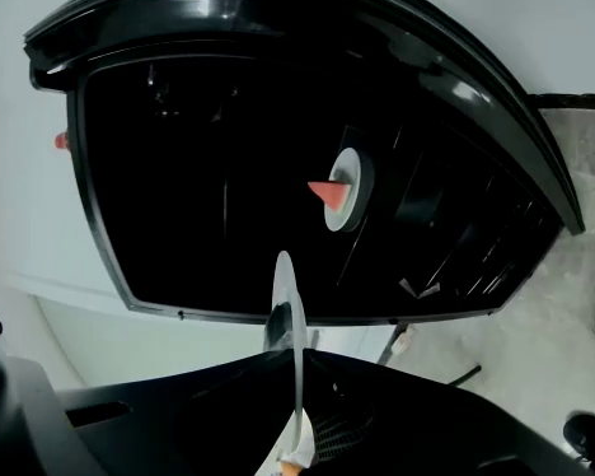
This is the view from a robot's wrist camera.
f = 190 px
pixel 416,350 vs pixel 251,351, which is further away
pixel 251,351
So how far away from us is pixel 145,337 in this picture in centimeters? Round it. Just the number.
88
How far is it from pixel 453,378 over to pixel 397,355 in centimeters? Round it. Just the number.
36
